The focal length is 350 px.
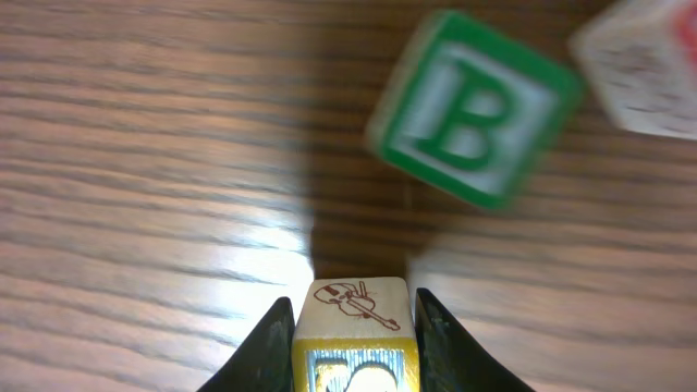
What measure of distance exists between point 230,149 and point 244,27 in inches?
1.33

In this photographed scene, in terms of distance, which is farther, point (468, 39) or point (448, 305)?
point (448, 305)

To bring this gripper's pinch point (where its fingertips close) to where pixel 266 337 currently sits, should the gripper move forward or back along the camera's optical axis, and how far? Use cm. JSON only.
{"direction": "back", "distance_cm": 2.3}

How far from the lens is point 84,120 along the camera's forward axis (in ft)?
0.344

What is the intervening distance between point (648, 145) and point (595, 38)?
0.119 ft

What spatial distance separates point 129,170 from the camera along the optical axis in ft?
0.355

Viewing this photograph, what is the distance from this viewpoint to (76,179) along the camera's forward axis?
4.33 inches

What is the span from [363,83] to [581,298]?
0.094 meters

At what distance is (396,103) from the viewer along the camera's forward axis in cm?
6.9

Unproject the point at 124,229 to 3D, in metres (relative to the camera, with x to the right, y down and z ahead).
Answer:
(-0.071, 0.011, 0.114)

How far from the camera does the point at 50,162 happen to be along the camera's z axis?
109mm

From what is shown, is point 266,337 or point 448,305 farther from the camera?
point 448,305

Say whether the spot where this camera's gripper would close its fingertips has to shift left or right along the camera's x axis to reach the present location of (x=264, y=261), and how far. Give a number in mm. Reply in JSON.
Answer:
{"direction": "left", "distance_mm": 26}

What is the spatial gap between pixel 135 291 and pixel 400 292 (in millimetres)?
89

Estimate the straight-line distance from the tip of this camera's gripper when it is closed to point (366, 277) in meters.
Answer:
0.021

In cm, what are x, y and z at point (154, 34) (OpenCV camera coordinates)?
(-5.3, -4.4, 9.7)

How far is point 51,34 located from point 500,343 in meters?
0.165

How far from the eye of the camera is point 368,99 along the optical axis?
0.322ft

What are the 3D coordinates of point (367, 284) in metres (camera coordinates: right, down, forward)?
(0.007, 0.026, 0.103)

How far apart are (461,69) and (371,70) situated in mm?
35

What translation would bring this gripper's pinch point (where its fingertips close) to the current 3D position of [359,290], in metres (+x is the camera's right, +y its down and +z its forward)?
(0.004, -0.007, 0.006)

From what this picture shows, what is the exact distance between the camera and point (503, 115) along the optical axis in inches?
2.67

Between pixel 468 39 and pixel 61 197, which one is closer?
pixel 468 39

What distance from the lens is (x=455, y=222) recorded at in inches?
4.16

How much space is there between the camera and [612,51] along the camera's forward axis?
0.079 m
